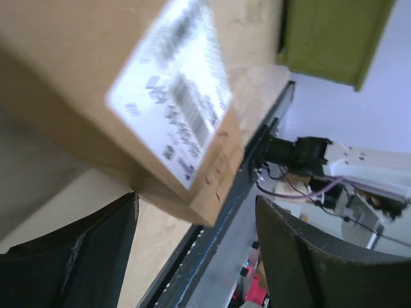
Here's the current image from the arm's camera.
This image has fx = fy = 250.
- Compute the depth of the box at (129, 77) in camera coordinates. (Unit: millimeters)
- ~77 mm
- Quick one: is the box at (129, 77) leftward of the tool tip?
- Yes
